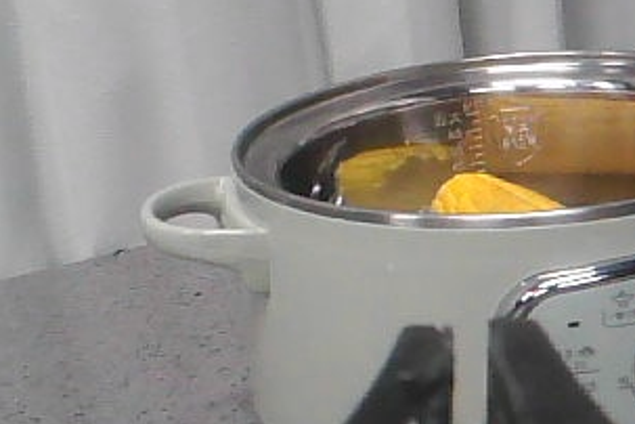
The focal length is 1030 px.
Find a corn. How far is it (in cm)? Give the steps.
Pixel: (472, 192)
Edge pixels: (436, 193), (539, 193)
Span in pixels = 539 - 436 = 103 px
Actual span ~ 5.2 cm
Depth = focal length * actual span / span in pixels = 1030 * 5.2 / 103 = 52.0 cm
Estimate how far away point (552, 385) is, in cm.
9.7
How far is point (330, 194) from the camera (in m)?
0.481
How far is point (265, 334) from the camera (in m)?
0.390
